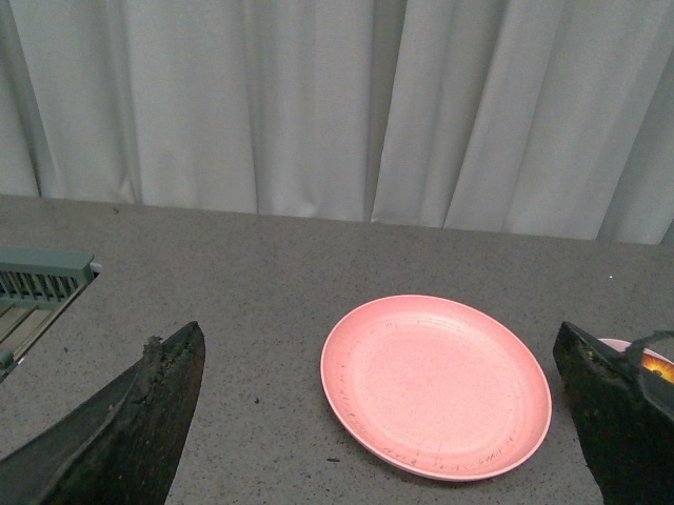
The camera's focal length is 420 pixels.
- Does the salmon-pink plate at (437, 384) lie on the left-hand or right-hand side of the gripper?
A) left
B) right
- B
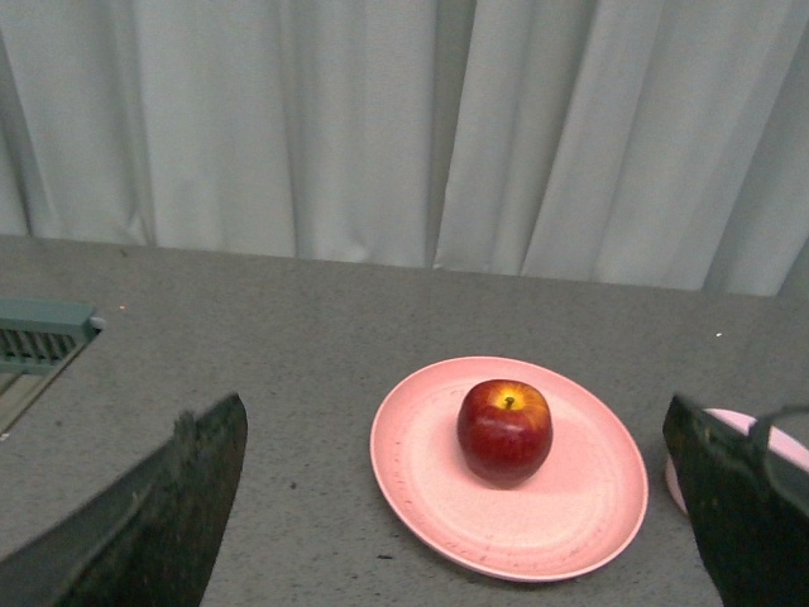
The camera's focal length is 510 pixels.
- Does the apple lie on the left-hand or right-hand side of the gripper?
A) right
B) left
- A
